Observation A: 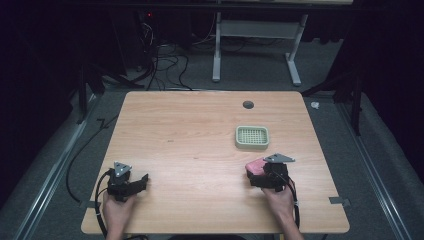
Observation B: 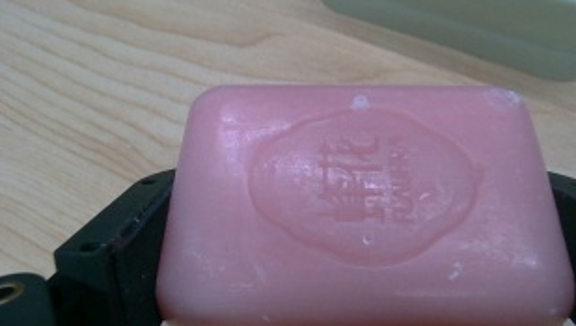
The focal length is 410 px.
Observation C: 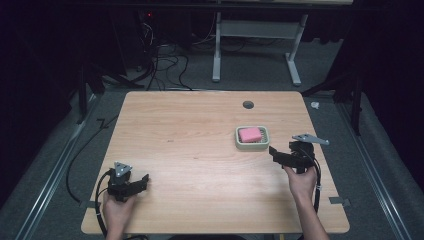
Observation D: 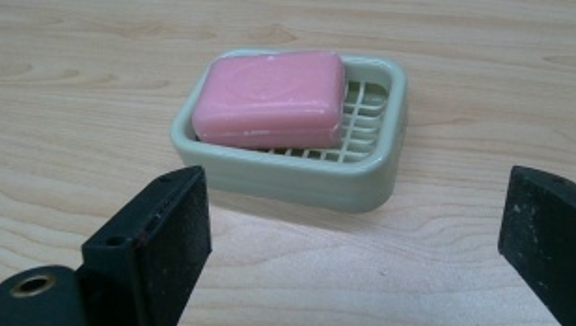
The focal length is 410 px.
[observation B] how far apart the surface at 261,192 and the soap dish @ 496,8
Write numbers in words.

twelve centimetres

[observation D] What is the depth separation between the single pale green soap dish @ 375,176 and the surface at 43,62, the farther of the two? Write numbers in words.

sixteen centimetres

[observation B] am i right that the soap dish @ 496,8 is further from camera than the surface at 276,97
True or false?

true

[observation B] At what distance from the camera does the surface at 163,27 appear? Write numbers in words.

nineteen centimetres

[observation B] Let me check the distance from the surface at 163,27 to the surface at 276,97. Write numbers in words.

twelve centimetres

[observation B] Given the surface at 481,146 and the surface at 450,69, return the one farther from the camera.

the surface at 450,69

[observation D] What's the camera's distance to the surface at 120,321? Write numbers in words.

seven centimetres

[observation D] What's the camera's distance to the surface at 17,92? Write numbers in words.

thirty-three centimetres

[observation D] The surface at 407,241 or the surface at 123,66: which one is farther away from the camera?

the surface at 123,66

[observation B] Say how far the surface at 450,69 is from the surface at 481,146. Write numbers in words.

nine centimetres

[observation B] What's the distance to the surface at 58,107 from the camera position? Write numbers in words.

seventeen centimetres

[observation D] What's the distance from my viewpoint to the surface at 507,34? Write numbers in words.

twenty-seven centimetres

